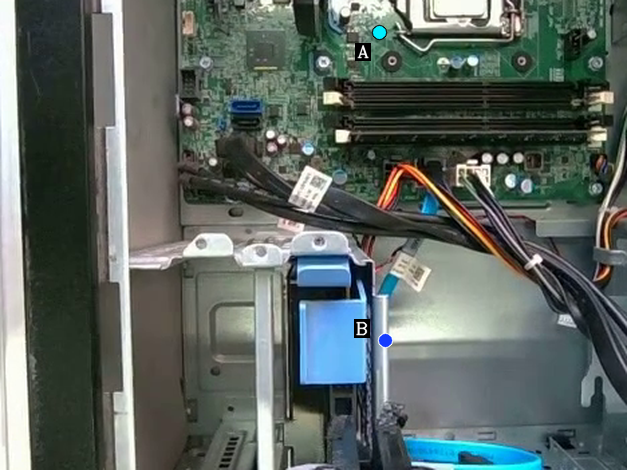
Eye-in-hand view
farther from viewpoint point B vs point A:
Point A.
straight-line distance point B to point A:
19.3 cm.
